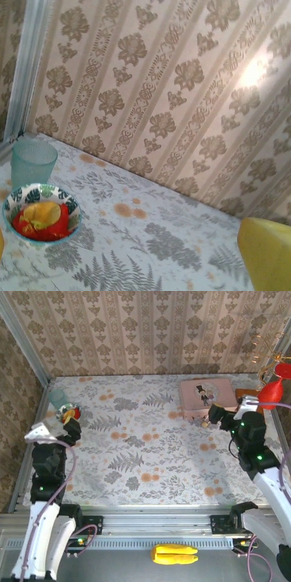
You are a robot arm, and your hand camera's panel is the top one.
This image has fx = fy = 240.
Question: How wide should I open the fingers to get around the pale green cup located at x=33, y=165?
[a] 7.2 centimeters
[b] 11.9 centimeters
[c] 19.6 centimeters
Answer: [a]

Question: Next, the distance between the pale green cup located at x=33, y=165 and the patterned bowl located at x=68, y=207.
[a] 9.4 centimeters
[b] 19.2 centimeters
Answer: [a]

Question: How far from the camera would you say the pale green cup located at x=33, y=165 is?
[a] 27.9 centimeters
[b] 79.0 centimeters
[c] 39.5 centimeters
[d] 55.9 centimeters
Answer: [c]

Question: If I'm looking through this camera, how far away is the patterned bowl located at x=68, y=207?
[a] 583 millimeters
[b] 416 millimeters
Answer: [b]

